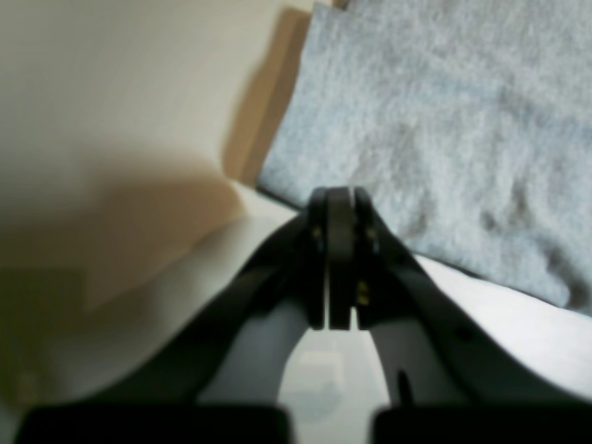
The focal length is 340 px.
what depth is pixel x=69, y=131 at
roughly 16.1 cm

What's the spatial distance between pixel x=589, y=283 and pixel x=555, y=117?
roughly 9.2 cm

Estimate the real-world distance between pixel x=298, y=63 and pixel x=69, y=131.
roughly 10.8 cm

For this image, determine the depth of pixel x=327, y=173.
roughly 16.0 cm

is pixel x=298, y=63 further away than 13 cm from cam
yes

How far is pixel x=316, y=50 located from pixel x=327, y=173?
roughly 6.1 cm

